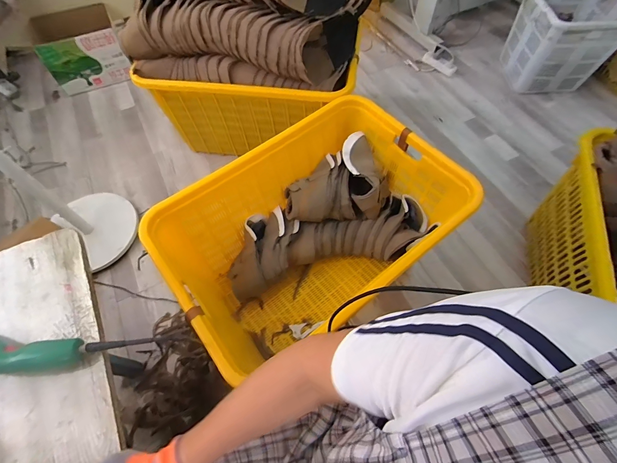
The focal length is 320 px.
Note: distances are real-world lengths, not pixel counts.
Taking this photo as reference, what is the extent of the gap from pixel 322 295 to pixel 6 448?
31.39 inches

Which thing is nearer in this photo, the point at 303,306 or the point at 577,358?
the point at 577,358

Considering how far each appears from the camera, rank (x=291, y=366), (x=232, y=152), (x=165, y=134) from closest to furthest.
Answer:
(x=291, y=366)
(x=232, y=152)
(x=165, y=134)

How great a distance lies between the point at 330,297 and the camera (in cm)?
107.8

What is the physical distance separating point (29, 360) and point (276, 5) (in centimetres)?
100.6

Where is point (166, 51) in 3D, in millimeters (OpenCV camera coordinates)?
(-477, -605, 1060)

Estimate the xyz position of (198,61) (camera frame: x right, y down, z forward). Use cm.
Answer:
(-38.0, -58.8, 109.3)

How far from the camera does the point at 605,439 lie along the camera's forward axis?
138mm

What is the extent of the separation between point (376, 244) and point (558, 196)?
58.5cm

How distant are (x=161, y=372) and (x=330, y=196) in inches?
29.55

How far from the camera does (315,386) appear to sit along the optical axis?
13.75 inches

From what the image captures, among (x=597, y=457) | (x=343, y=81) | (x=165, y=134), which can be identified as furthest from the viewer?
(x=165, y=134)

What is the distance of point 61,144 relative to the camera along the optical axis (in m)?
1.530

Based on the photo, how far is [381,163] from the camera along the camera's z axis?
3.435 feet

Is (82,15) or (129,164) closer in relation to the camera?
(129,164)

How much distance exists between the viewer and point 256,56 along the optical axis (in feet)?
3.181

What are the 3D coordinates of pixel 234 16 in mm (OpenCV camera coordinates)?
(-227, -662, 971)

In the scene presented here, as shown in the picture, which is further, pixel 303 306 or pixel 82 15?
pixel 82 15

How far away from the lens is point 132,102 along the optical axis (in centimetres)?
164.7

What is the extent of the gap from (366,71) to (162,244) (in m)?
1.442

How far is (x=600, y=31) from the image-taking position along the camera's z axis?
120.9 centimetres

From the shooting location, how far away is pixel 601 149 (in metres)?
0.844

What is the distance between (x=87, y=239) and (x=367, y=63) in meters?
1.584
